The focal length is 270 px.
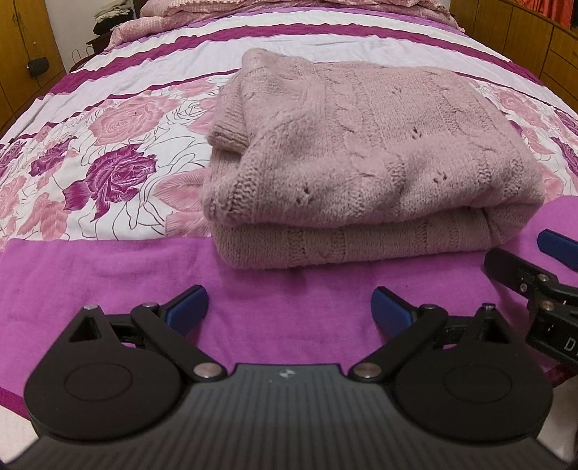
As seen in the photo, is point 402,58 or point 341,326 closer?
point 341,326

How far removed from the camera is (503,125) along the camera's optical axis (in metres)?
0.124

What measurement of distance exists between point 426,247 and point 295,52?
365mm

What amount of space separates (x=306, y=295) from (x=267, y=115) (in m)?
0.096

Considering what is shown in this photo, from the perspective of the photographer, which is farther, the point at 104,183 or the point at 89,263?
the point at 104,183

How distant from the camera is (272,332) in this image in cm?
12.7

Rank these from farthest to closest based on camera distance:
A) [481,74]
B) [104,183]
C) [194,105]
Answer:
[481,74] > [194,105] > [104,183]

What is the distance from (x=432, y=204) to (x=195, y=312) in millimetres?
128

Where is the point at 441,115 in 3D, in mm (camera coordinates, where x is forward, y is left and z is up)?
(146, -100, 73)

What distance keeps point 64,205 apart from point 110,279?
0.100 m

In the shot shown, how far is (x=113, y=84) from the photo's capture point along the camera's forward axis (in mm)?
369

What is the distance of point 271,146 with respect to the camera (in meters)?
0.114

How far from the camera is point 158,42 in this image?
594 mm

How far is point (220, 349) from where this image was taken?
12.0 centimetres

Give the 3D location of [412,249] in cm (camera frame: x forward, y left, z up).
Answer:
(14.4, -7.1, -1.3)

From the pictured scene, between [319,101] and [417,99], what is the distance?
0.229ft

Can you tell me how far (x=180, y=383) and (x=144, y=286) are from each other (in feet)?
0.347

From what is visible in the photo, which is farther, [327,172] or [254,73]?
[254,73]

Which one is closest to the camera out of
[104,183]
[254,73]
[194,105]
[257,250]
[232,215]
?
[232,215]

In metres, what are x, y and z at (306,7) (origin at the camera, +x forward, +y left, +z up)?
(0.783, -0.069, 0.843)

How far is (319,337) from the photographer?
0.125 metres

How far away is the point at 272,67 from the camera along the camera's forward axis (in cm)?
17.9

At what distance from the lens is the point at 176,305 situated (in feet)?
0.343
